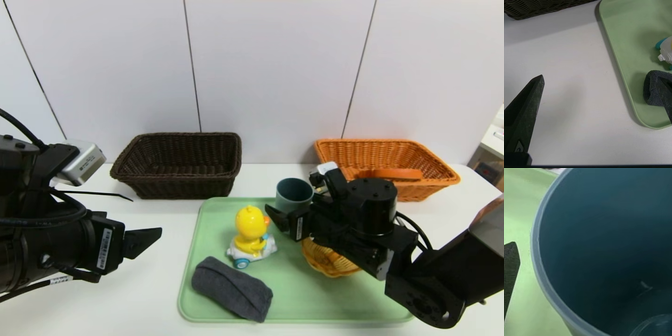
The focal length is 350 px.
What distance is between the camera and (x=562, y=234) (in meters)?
0.104

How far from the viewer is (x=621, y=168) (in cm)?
11.1

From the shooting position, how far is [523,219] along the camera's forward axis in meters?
0.246

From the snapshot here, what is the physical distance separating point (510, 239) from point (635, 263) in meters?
0.122

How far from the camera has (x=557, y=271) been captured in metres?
0.096

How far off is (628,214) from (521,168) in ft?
0.526

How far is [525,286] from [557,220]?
0.395 feet

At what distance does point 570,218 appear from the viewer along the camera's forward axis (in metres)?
0.107

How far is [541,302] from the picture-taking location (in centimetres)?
20.3

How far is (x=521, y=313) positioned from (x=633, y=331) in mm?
67

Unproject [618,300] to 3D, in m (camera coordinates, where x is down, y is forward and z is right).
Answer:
(0.021, 0.149, 0.014)

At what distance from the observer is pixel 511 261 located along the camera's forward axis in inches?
4.48

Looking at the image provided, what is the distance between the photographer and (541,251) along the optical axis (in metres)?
0.084

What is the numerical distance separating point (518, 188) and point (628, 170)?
0.544 feet

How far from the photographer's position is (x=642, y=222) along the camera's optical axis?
0.126 meters

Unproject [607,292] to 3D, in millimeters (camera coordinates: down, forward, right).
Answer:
(16, 138, 8)

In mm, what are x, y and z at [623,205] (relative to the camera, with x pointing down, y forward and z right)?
(-16, 121, 12)
